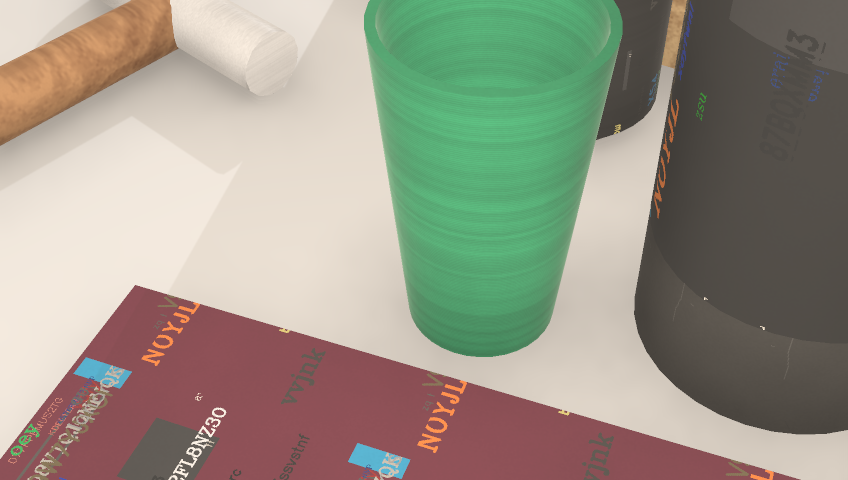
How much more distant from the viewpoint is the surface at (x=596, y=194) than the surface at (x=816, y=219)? 13.0 cm
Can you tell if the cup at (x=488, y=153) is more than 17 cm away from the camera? yep
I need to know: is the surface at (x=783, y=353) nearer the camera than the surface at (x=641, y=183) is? yep
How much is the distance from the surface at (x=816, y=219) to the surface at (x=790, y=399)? 6.7 cm
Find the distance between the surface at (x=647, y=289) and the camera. 34.2 cm
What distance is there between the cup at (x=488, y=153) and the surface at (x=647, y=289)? 8.5 cm
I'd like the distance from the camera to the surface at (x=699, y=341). 32.3 cm
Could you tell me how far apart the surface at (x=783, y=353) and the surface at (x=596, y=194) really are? 11.3 cm
